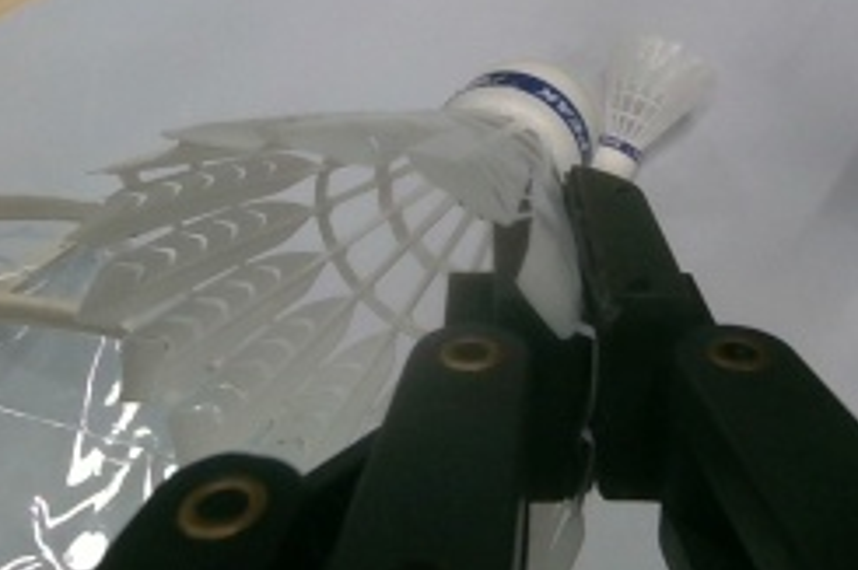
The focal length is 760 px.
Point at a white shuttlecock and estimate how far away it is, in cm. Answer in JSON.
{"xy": [660, 78], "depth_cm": 40.3}
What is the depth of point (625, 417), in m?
0.08
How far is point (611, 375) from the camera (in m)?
0.08
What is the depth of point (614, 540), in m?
0.35
